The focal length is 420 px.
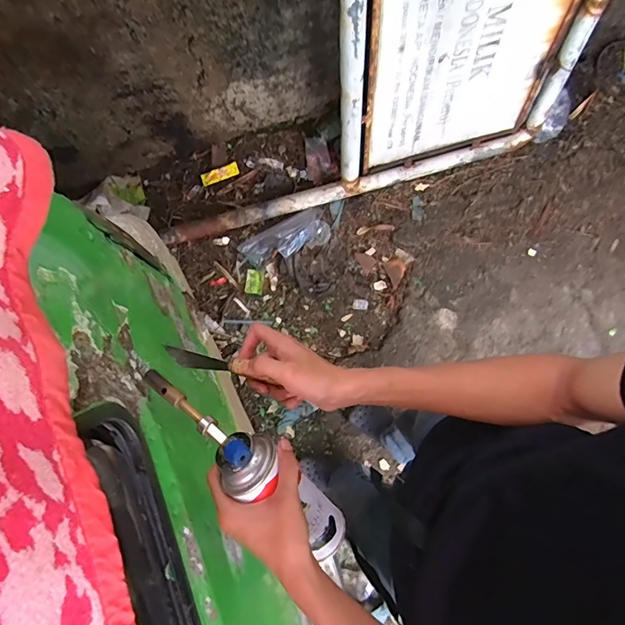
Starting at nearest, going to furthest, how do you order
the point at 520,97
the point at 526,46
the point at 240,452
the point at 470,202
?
the point at 240,452 < the point at 526,46 < the point at 520,97 < the point at 470,202

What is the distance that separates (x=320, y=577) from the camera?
1.292 ft

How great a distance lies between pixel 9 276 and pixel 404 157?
3.977ft

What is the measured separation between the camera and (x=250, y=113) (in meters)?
1.286

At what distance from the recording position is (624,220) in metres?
1.369

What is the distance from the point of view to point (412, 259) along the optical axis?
139.0 cm

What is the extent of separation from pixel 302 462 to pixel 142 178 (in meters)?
1.035

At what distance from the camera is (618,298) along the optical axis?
1.363 metres

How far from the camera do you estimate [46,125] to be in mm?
1112

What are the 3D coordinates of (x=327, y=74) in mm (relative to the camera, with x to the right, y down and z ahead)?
(40, -660, 1174)

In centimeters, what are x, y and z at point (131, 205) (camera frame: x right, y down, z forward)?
(-58.8, -34.6, 137.7)

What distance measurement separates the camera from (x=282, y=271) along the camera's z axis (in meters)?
1.404

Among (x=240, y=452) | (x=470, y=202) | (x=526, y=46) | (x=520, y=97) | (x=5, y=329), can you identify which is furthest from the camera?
(x=470, y=202)

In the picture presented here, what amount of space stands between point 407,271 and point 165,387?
1.091 metres

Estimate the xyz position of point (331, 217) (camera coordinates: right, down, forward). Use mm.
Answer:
(62, -311, 1396)

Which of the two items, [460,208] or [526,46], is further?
[460,208]

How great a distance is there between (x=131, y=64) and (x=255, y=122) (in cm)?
40.8

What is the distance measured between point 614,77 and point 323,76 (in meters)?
0.951

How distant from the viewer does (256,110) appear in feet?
4.217

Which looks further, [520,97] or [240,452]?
[520,97]

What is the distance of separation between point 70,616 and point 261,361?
242 mm

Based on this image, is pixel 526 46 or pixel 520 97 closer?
pixel 526 46

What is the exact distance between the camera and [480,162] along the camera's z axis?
4.606 ft
